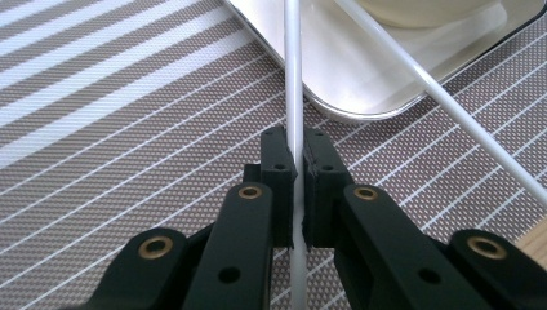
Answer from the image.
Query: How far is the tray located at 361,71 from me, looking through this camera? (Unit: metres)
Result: 0.144
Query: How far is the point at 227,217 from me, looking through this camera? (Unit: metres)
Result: 0.065
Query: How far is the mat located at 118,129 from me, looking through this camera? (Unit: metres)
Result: 0.135
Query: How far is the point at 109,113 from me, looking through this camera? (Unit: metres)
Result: 0.138
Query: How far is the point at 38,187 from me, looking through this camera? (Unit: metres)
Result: 0.124
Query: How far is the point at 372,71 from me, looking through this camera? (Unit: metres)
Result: 0.144
